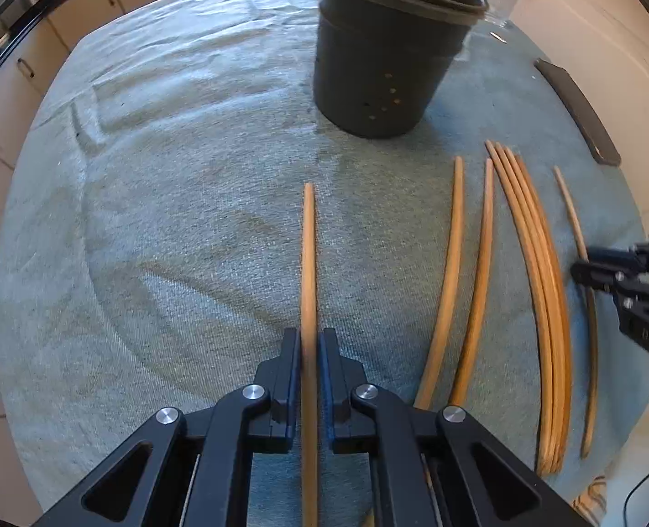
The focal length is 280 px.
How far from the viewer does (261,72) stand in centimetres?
16.2

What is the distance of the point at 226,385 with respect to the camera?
0.113m

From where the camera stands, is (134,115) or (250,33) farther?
(250,33)

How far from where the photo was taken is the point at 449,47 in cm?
8.4

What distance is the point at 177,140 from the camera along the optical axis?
144mm

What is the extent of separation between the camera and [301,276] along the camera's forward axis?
0.416 feet

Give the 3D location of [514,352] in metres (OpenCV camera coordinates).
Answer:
(0.107, 0.049, 0.125)

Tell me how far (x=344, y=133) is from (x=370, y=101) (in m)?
0.031

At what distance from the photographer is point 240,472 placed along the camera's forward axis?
4.9cm

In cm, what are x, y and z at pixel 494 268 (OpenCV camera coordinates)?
(9.5, 0.3, 13.6)

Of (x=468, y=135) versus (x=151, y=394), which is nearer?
(x=151, y=394)

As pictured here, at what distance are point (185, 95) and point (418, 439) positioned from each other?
8.93 inches

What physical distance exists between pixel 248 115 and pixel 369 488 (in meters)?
0.217

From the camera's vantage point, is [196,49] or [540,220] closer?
[540,220]

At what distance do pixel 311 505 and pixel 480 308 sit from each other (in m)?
0.127

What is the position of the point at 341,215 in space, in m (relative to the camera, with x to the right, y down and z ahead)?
(0.008, -0.024, 0.137)

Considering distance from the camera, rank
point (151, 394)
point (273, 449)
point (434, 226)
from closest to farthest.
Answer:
1. point (273, 449)
2. point (151, 394)
3. point (434, 226)

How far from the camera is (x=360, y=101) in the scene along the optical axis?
0.406 ft

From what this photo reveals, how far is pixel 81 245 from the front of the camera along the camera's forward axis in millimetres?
123

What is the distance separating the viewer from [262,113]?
0.151 metres

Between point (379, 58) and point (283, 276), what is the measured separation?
0.354 ft

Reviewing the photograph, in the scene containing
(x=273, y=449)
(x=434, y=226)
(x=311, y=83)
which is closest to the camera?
(x=273, y=449)

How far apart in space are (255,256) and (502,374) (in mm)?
145
